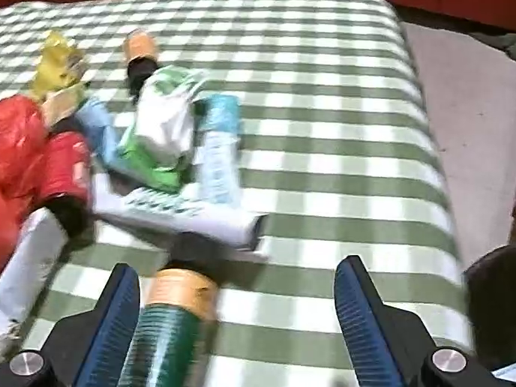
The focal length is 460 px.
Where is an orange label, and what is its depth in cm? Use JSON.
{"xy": [176, 286], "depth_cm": 14.4}
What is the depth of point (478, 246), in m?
0.855
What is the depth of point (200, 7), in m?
0.412
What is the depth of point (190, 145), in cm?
22.0
